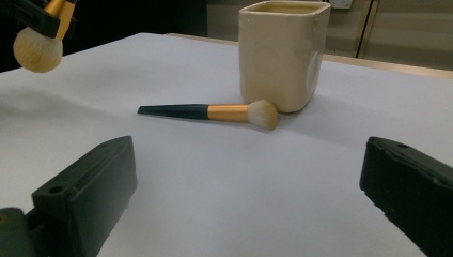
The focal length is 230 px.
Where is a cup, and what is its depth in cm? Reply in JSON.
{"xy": [282, 25], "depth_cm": 21.7}
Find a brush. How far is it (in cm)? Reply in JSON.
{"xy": [256, 114], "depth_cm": 24.7}
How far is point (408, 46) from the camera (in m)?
1.183
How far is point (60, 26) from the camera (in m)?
0.258
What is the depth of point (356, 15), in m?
1.237
